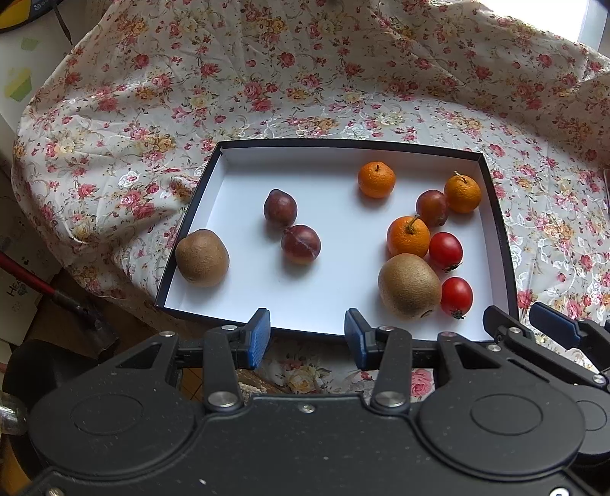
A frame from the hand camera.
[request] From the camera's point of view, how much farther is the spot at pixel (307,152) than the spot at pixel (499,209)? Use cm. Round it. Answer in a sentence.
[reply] The gap is 9 cm.
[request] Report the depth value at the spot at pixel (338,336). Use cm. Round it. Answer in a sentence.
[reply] Its depth is about 21 cm.
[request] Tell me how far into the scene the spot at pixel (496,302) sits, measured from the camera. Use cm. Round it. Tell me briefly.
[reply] Roughly 23 cm.
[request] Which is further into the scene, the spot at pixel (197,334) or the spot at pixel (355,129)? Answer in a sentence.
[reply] The spot at pixel (355,129) is the farther one.
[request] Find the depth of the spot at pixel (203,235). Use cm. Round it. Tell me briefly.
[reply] Looks like 26 cm.
